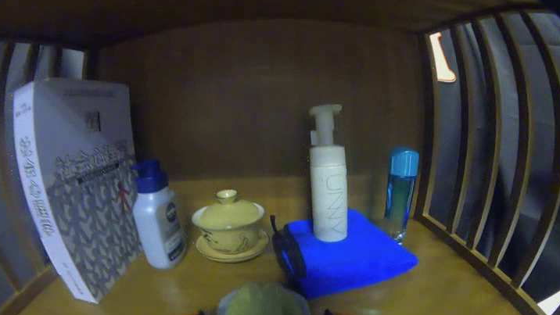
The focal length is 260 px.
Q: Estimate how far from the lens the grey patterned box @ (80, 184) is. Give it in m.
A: 0.189
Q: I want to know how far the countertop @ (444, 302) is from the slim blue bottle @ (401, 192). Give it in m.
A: 0.149
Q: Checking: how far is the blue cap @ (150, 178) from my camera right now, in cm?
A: 23.4
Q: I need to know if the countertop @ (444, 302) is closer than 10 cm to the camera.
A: no
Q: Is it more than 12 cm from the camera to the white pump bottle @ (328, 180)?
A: yes
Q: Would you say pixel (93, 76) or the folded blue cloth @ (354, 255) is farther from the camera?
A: pixel (93, 76)
